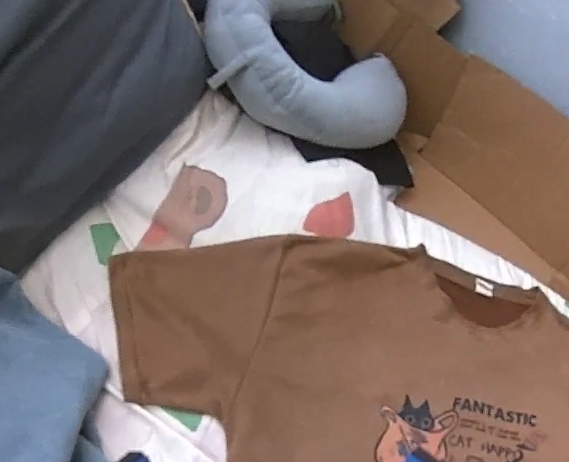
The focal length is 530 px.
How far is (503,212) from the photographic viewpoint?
2.568 ft

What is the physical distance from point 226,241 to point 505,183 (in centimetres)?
44.4

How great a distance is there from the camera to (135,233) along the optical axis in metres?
0.593

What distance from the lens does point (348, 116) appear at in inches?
25.67

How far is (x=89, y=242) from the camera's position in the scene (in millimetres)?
581

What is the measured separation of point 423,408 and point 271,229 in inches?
10.34

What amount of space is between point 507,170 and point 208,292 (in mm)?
489

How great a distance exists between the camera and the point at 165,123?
60.1 cm

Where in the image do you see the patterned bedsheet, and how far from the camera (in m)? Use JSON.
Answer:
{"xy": [254, 186], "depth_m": 0.624}

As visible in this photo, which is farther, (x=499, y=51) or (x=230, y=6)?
(x=499, y=51)

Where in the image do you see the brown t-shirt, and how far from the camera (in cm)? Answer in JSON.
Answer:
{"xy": [353, 377], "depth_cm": 54.4}

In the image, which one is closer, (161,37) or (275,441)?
(275,441)

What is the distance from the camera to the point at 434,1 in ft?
2.175

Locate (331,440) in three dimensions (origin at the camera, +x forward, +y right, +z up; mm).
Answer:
(500, 48, -209)

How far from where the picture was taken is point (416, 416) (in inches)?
20.88

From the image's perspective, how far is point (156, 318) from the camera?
0.529 metres

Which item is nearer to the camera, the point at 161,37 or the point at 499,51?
the point at 161,37

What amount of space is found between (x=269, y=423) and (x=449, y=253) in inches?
13.21

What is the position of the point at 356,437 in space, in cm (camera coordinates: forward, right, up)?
(50.6, 7.5, -20.9)
